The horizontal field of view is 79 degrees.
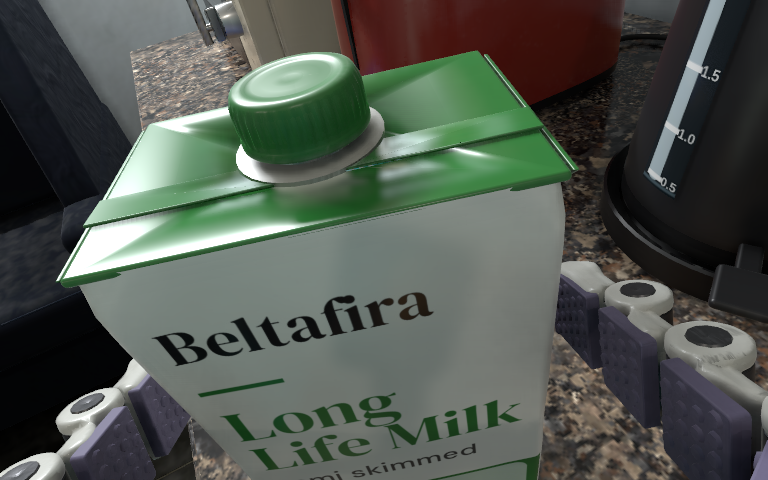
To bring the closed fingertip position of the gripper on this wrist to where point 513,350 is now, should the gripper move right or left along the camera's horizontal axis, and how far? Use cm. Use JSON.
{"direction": "right", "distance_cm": 3.5}

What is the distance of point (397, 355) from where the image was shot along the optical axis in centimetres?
10.1

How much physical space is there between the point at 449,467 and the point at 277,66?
0.404 feet

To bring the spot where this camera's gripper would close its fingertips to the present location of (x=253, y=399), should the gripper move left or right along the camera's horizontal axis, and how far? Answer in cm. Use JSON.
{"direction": "left", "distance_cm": 2.5}

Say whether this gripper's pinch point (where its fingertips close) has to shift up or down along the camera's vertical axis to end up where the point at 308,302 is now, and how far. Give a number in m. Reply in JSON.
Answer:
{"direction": "up", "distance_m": 0.019}

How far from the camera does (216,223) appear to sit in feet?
0.272

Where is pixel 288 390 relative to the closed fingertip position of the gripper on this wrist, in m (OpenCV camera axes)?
(-0.017, 0.004, -0.041)

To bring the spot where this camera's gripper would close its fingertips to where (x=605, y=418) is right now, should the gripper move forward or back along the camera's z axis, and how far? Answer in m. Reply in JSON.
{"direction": "forward", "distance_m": 0.087}

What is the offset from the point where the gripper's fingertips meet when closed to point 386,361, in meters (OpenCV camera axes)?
(0.005, -0.004, -0.044)

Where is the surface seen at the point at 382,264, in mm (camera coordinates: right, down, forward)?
(0, 4, 84)

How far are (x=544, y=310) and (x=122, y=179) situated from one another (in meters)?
0.095

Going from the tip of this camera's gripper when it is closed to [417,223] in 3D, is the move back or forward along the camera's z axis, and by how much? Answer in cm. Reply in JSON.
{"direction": "back", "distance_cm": 6.8}

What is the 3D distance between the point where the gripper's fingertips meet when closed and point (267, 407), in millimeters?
44

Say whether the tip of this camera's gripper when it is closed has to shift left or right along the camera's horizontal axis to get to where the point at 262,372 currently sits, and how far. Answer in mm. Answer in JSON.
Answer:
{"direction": "left", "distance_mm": 21}

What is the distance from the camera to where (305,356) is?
9.8 centimetres

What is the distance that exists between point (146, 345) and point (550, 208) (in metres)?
0.080

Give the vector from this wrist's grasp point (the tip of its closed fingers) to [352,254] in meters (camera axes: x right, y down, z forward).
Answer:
(-0.001, -0.028, -0.065)

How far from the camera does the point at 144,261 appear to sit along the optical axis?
0.079 m

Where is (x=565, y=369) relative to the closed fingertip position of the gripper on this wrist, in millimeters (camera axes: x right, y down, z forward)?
(105, 41, 110)

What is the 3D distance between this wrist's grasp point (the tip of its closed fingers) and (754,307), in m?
0.193
